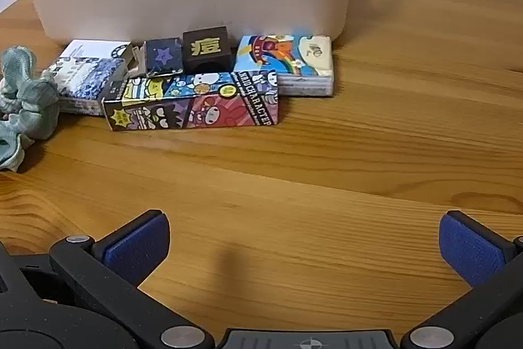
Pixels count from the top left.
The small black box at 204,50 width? Maybe 0.031 metres.
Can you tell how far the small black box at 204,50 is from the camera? 0.267 metres from the camera.
